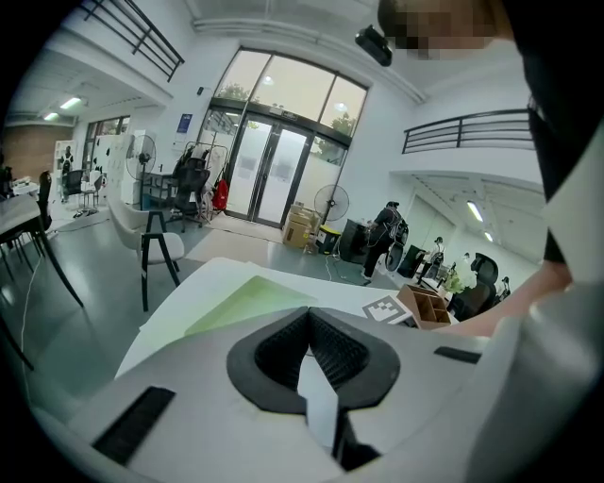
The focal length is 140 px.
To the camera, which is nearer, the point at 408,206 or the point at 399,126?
the point at 399,126

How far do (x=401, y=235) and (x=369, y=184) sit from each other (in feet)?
5.834

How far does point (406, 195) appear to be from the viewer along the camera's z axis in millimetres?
3529

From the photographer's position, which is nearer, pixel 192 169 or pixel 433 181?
pixel 192 169

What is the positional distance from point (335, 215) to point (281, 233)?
1.320 metres

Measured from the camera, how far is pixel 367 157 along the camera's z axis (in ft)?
10.031

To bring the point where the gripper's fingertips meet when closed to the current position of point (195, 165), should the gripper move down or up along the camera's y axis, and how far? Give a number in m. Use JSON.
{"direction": "up", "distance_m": 1.119}

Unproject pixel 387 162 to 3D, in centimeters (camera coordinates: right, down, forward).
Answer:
(211.5, -199.9, 313.4)

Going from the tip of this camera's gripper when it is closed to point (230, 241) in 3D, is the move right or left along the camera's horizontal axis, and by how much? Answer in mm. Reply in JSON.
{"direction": "left", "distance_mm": 1235}

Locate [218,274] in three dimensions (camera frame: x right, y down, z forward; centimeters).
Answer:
(-26.6, 10.5, 38.7)

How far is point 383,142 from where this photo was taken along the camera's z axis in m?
2.949

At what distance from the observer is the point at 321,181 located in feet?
10.864

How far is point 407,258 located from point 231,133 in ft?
19.746

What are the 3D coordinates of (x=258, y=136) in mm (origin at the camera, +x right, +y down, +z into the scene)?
(-1074, -2335, 2708)

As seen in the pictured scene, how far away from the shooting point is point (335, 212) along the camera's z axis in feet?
10.521

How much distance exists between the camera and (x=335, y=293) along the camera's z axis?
1.566 ft

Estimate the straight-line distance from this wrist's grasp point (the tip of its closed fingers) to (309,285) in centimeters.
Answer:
38.2

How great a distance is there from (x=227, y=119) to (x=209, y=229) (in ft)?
8.451

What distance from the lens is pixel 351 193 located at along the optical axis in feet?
10.899

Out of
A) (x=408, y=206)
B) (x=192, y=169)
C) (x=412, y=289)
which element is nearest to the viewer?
(x=412, y=289)

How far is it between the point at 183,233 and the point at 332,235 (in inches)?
103.76

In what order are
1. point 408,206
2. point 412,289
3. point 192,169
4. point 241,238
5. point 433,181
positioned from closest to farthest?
1. point 412,289
2. point 192,169
3. point 241,238
4. point 433,181
5. point 408,206

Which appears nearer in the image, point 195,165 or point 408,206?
point 195,165

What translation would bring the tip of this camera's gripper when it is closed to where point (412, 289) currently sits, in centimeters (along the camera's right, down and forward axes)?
(41.3, 14.2, 35.6)

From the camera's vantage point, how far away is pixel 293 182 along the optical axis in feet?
10.522

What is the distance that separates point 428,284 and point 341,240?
6.477ft

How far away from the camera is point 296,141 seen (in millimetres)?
2904
